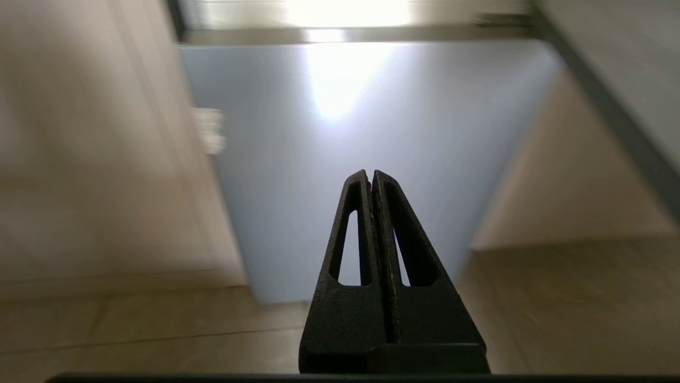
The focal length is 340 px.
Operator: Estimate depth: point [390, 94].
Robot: Depth: 606 millimeters.
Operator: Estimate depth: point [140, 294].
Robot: Depth: 1074 millimeters.
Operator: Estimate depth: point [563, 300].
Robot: Depth: 1070 millimeters.
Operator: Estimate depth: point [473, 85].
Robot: Depth: 616 millimeters.
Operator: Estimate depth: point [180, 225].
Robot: Depth: 890 millimeters.
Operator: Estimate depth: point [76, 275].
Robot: Depth: 982 millimeters.
